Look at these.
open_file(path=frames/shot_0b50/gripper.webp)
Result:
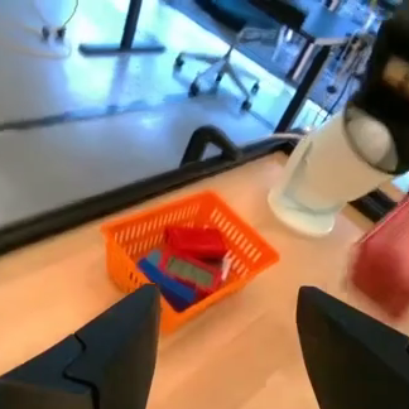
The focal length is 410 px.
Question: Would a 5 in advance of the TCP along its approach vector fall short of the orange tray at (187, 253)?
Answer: yes

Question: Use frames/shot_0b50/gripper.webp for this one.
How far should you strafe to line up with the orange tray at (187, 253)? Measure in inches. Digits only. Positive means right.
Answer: -0.5

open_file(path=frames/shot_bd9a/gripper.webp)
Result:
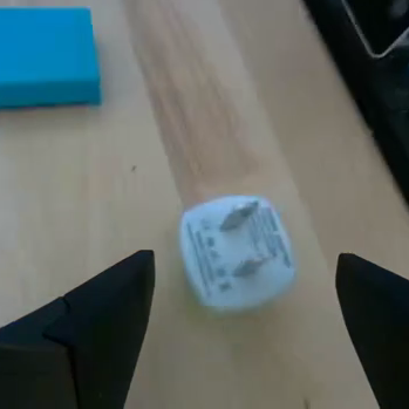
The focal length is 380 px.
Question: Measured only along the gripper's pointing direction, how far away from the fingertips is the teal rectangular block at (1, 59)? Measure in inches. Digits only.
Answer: 1.8

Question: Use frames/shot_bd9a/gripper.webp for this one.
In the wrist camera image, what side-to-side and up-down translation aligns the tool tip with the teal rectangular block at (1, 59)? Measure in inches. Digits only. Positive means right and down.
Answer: [-3.3, -2.3]

